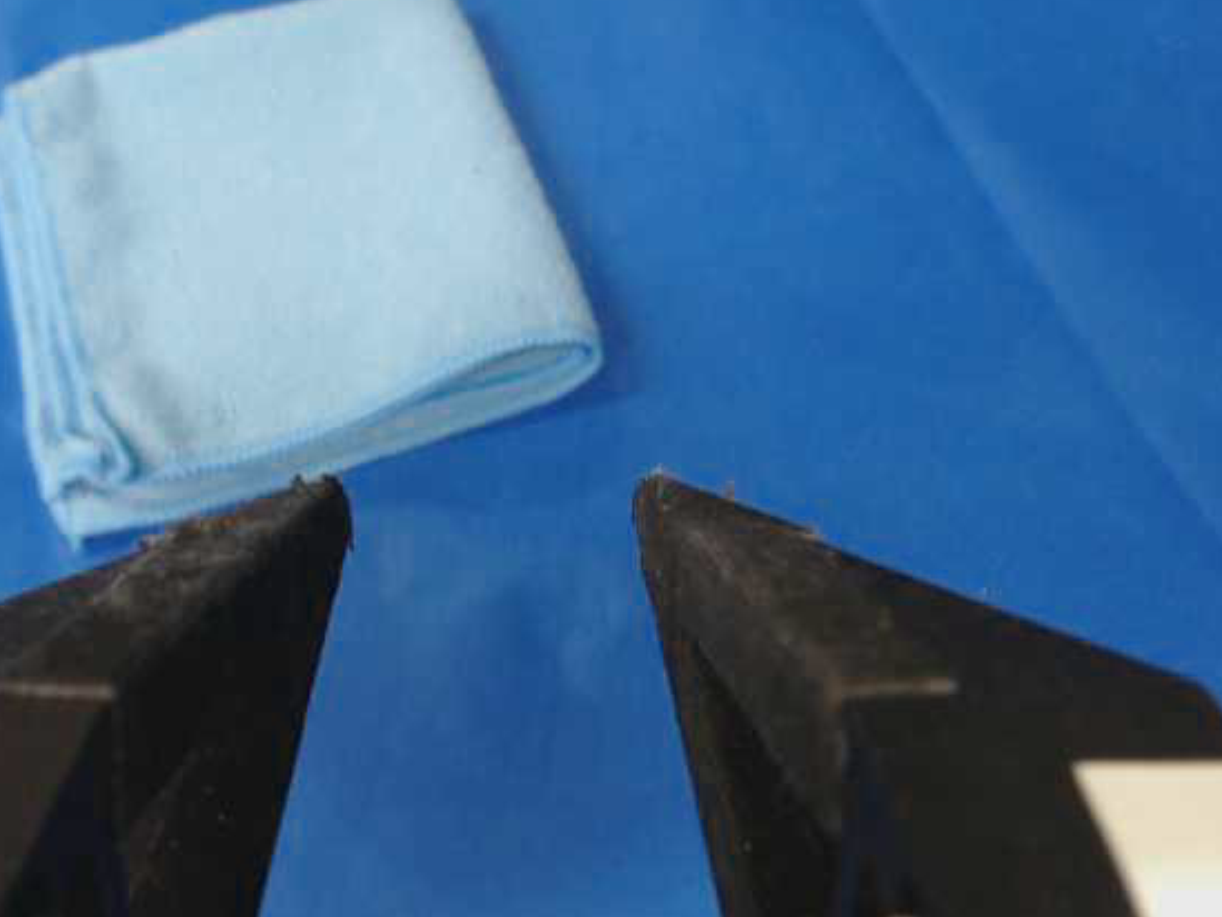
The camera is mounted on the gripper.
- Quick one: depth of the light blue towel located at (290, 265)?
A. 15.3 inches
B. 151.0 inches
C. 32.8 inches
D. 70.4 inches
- A.
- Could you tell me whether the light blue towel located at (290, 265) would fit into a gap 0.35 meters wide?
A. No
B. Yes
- B.
